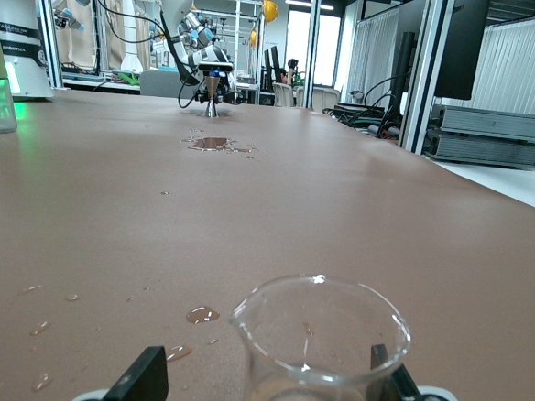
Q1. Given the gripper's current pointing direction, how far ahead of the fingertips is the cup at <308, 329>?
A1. Around 29 mm forward.

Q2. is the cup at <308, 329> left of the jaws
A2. Nope

